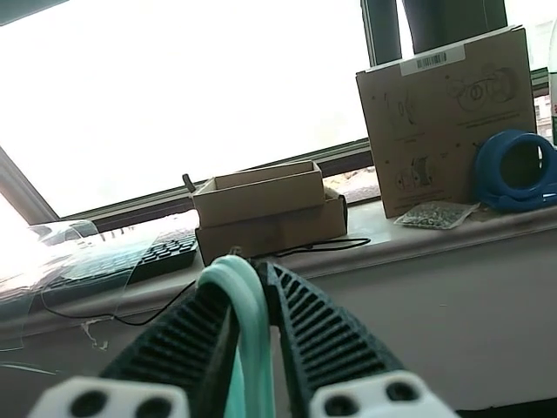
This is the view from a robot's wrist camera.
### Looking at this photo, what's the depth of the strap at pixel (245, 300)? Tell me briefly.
Depth: 11.5 cm.

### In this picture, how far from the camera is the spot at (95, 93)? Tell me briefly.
Roughly 78.8 cm.

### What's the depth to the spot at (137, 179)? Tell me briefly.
85.5 cm from the camera.

